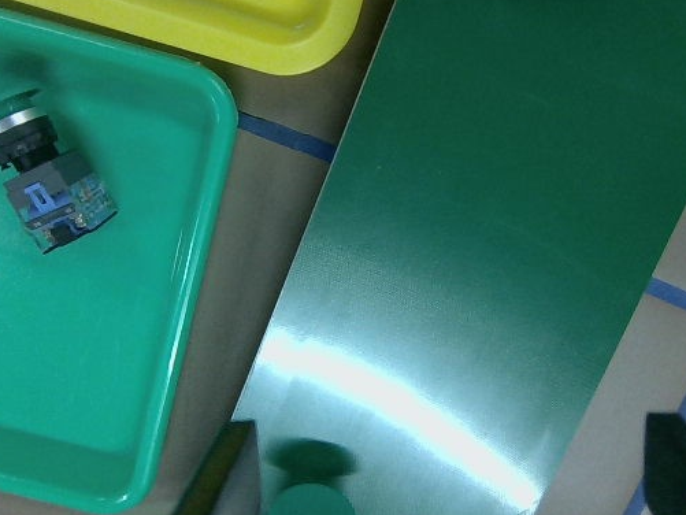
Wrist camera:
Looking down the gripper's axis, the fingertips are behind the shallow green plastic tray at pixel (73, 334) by 18.9 centimetres.
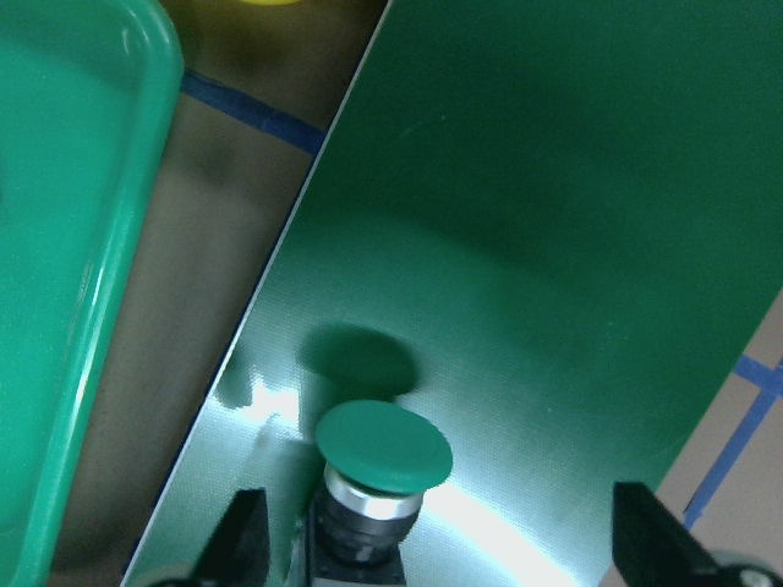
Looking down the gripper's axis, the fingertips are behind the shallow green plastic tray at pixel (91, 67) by 5.9 centimetres.
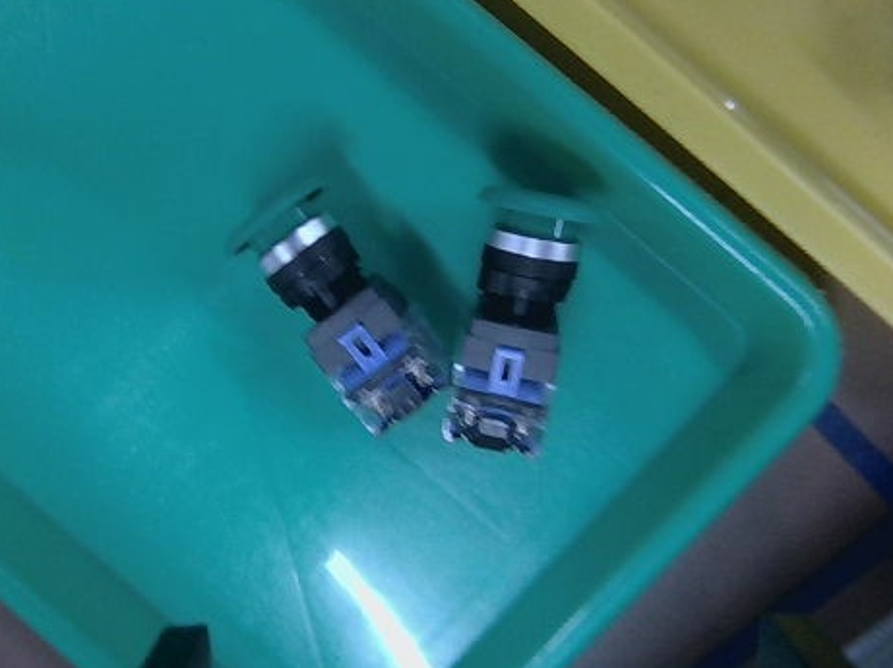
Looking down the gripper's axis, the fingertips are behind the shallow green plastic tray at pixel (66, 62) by 15.9 centimetres.
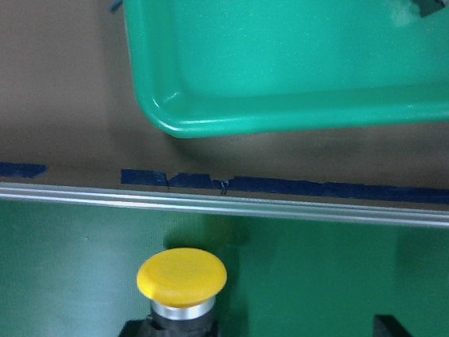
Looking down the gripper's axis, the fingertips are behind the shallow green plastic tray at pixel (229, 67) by 7.8 centimetres.
